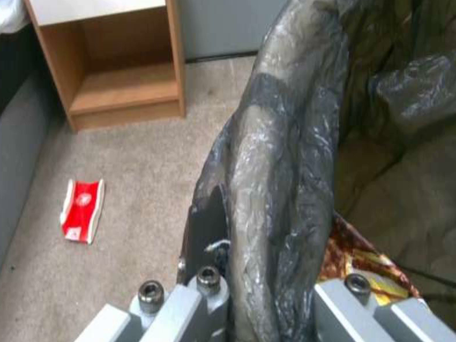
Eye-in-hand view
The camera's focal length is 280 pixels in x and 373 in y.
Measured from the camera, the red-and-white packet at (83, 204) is 75.1cm away.
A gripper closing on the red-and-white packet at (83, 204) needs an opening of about 10.5cm.
